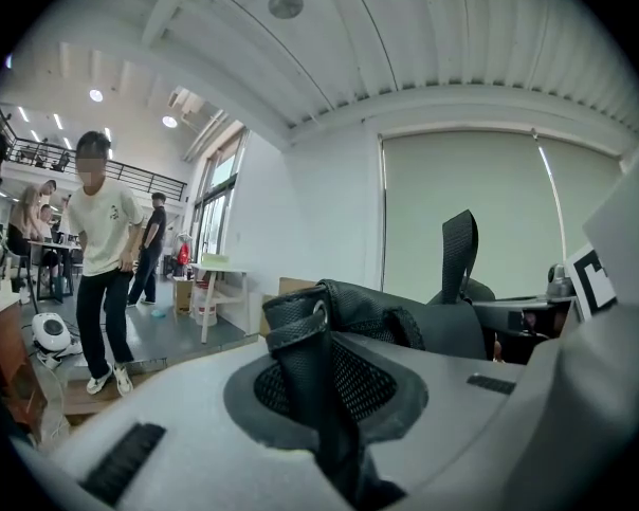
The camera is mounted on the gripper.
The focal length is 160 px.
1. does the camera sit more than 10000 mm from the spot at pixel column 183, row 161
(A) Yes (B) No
B
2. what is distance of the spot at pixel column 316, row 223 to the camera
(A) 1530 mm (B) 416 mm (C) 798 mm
A
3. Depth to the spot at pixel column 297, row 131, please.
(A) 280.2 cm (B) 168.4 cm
B
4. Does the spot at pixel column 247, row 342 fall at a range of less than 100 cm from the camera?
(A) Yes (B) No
B
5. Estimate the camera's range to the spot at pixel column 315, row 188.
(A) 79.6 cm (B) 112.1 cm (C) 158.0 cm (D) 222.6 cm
C
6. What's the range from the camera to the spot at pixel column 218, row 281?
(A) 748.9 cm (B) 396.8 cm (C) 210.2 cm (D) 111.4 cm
C
